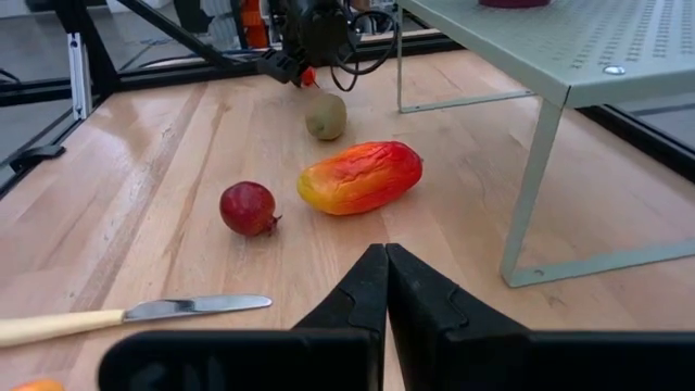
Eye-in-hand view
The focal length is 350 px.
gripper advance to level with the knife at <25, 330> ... 10.4 centimeters.
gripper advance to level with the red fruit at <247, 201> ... 18.8 centimeters.
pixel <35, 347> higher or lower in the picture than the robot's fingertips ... Lower.
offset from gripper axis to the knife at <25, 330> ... Left: 24.6 centimeters and down: 12.4 centimeters.
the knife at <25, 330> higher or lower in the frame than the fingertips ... Lower.
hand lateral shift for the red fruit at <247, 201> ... Left: 10.1 centimeters.
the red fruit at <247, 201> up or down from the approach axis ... Down.
